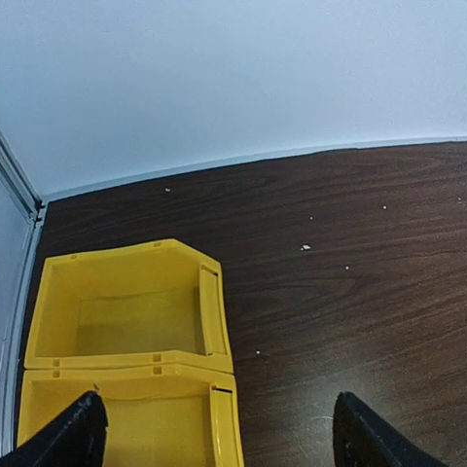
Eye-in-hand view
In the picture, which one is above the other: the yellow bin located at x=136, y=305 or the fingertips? The yellow bin located at x=136, y=305.
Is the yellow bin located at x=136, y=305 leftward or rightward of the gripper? Left.
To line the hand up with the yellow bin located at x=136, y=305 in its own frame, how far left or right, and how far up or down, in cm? 9.2 cm left; 12.4 cm down.
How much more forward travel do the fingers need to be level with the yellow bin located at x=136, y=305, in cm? 23.2 cm.
